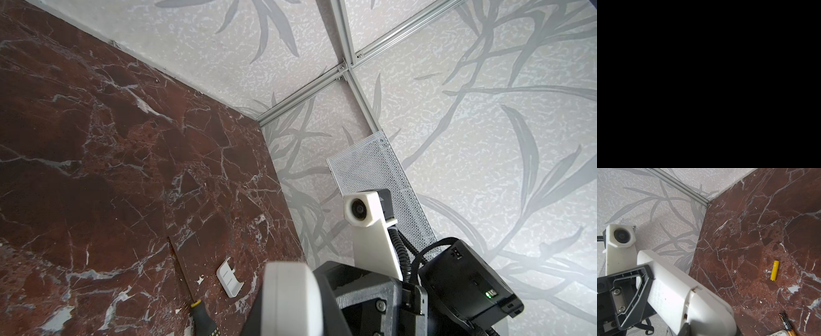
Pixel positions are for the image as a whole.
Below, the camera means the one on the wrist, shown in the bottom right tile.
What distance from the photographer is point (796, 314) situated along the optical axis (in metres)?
0.221

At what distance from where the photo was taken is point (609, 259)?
0.582 feet

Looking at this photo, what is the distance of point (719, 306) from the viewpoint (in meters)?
0.084

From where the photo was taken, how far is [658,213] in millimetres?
699

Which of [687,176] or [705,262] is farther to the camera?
[687,176]

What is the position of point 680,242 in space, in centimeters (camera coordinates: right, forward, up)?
(-17.7, 76.1, 5.2)

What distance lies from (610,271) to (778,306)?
0.313 metres

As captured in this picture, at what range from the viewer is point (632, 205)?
2.089ft

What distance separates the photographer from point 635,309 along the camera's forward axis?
0.132 metres

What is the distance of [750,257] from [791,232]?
4.59 inches

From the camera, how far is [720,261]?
1.558ft

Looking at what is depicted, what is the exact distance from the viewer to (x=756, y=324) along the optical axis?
27.7 centimetres

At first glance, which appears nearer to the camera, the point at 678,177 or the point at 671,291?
the point at 671,291

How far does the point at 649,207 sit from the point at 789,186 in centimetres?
64.2

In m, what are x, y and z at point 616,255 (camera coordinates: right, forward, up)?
(-0.140, 0.183, -0.006)

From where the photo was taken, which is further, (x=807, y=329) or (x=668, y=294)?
(x=807, y=329)

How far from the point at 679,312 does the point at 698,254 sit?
0.576 meters
